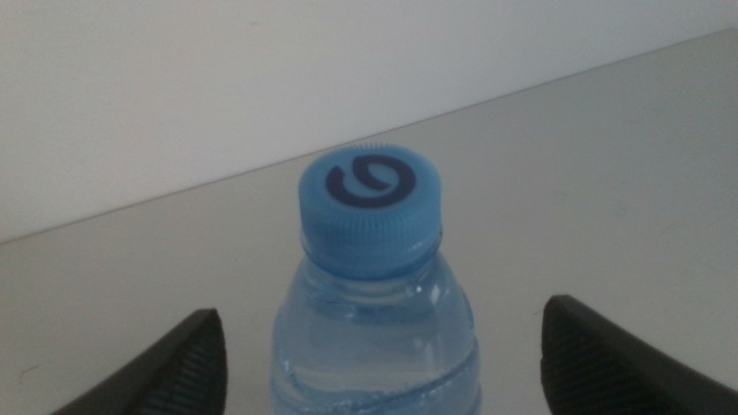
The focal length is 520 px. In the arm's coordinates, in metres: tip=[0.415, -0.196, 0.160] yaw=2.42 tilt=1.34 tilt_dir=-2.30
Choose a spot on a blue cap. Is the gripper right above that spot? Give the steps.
Blue cap: pixel (371, 208)
Spot straight below the gripper: below the image
Gap right in the image ≈ -0.001 m
Gap up in the image ≈ 0.213 m
Image right, in the arm's axes = (cos(yaw), sin(yaw)) = (cos(2.42), sin(2.42)) = (-0.751, 0.661)
Image up, in the arm's axes = (-sin(yaw), cos(yaw)) = (-0.661, -0.751)
Move = gap right × image right + gap up × image up = -0.001 × (-0.751, 0.661) + 0.213 × (-0.661, -0.751) = (-0.140, -0.161) m
New position = tip + move = (0.415, -0.196) + (-0.140, -0.161) = (0.275, -0.357) m
Distance to move = √((-0.140)² + (-0.161)²) = 0.213 m
Lined up (within 0.02 m)? 0.213 ≥ 0.02, so no
